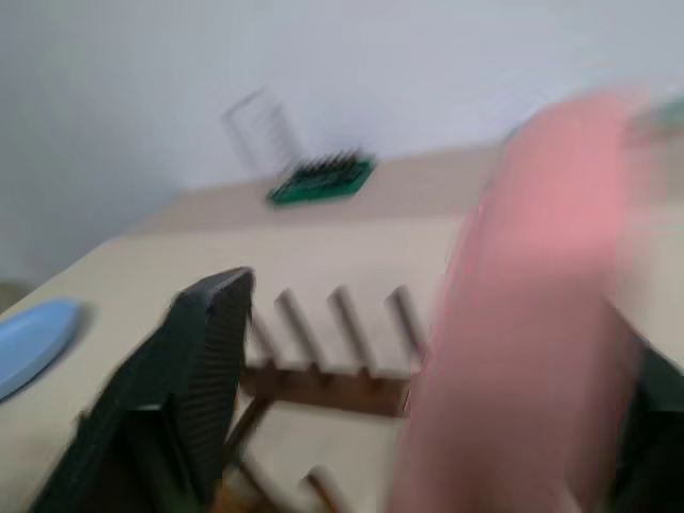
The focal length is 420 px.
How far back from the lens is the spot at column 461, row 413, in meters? 0.071 m
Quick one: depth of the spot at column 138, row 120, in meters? 0.863 m
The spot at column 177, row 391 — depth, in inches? 2.4 in
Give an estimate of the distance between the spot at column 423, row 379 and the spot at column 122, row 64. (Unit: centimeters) 92.2 cm
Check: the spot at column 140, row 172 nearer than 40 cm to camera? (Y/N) N
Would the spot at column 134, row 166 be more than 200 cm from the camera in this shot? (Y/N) N
